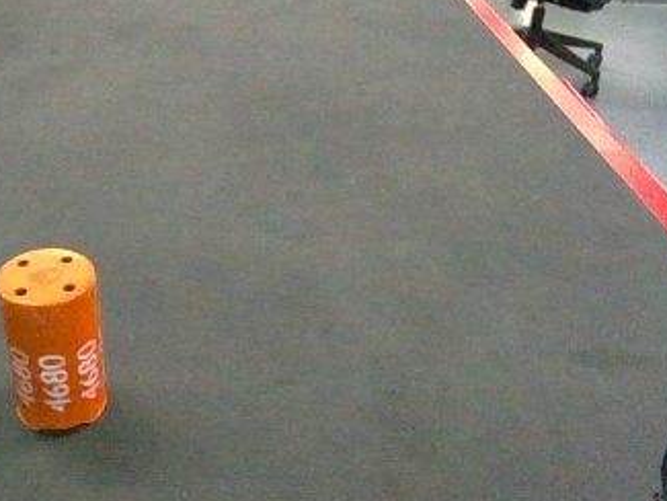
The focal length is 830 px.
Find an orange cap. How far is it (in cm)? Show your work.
Position in the image: (52, 337)
Edge pixels: (40, 250), (71, 430)
Apparent size = √((71 - 40)² + (430 - 250)²) = 183 px
Real size ≈ 8.8 cm
Distance = focal length × real size / apparent size = 830 × 8.8 / 183 = 39.9 cm
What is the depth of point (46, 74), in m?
0.843
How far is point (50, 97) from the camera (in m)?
0.792
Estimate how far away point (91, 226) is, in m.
0.576
